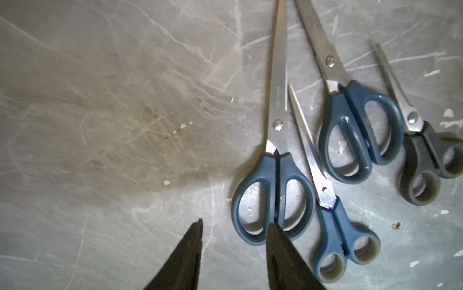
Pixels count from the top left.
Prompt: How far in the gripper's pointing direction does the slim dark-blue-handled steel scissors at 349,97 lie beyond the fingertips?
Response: Approx. 5.2 cm.

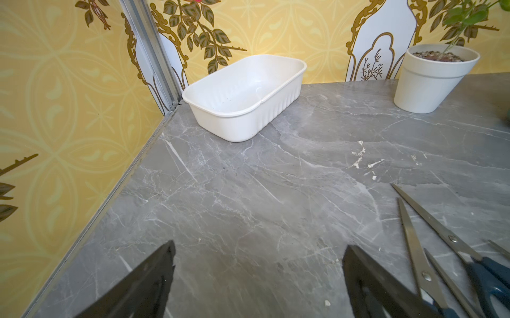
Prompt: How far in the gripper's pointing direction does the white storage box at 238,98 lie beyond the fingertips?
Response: Approx. 37.5 cm.

